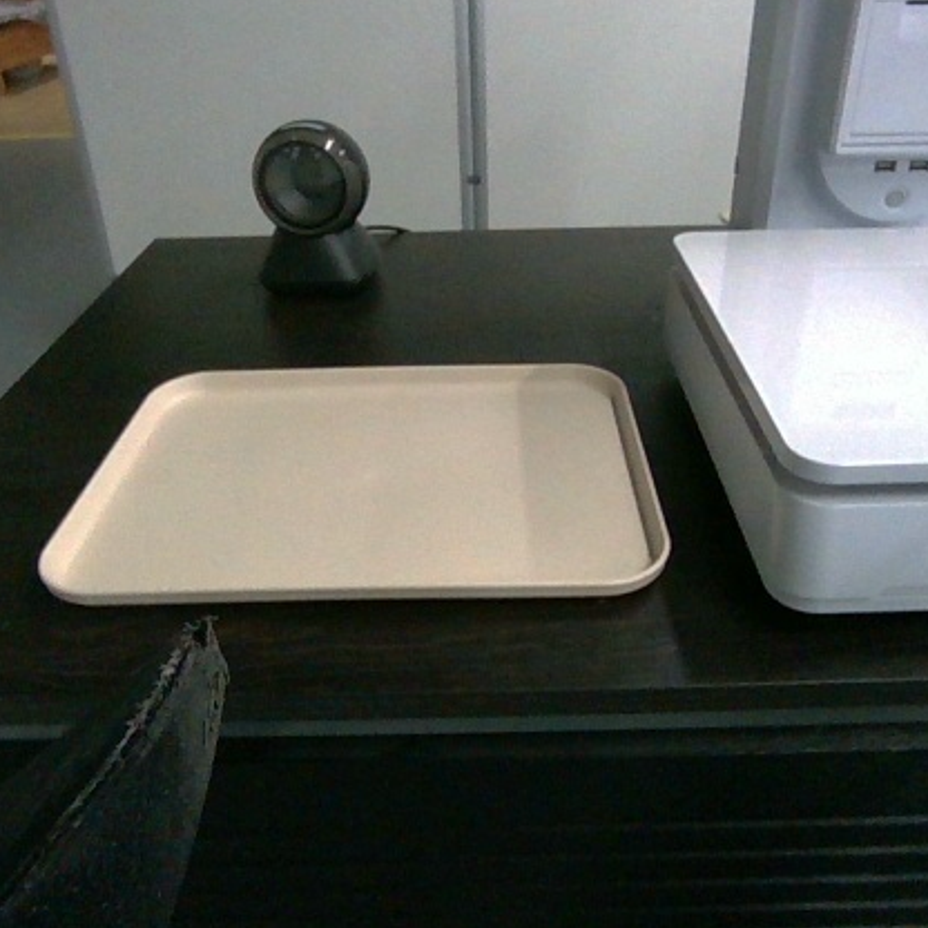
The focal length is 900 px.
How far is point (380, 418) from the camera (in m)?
0.555
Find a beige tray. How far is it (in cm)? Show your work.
Location: (375, 482)
Edges: (86, 488), (650, 479)
Apparent size = √((650 - 86)² + (488 - 479)²) = 564 px
Physical size ≈ 30.2 cm
Depth = focal length · physical size / apparent size = 900 · 30.2 / 564 = 48.2 cm
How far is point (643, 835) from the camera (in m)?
0.395
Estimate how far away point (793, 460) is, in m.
0.358
